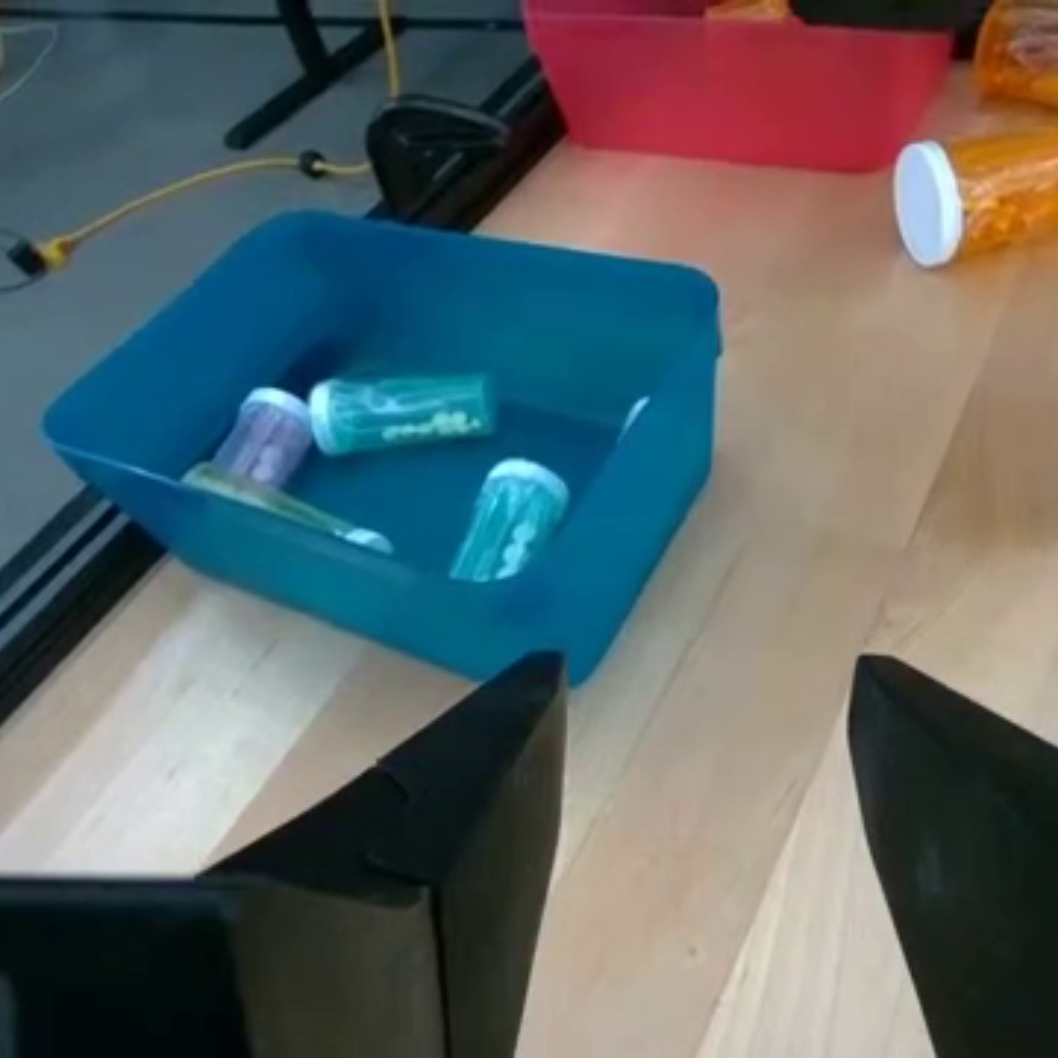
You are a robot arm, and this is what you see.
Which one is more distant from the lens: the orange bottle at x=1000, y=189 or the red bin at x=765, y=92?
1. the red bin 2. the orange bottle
1

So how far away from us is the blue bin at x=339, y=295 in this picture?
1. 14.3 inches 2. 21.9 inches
1

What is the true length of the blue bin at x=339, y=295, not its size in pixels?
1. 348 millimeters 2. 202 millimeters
2

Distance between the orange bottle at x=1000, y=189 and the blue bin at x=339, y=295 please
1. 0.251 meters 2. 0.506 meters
1

